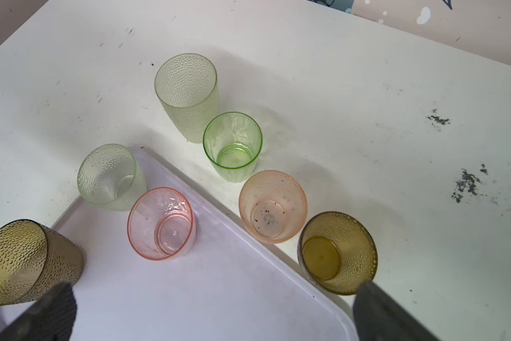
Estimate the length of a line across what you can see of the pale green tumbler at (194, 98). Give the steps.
Real size ≈ 9.3 cm
Opposite edges: (173, 57), (207, 123)
Size in the image = √((207 - 173)² + (123 - 57)²) = 74 px
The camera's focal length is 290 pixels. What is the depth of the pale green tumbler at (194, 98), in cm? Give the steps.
Distance = focal length × real size / size in the image = 290 × 9.3 / 74 = 36.4 cm
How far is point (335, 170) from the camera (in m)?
0.40
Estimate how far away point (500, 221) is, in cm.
34.8
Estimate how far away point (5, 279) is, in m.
0.32
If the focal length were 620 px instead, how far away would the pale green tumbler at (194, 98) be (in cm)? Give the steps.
Distance = focal length × real size / size in the image = 620 × 9.3 / 74 = 77.9 cm
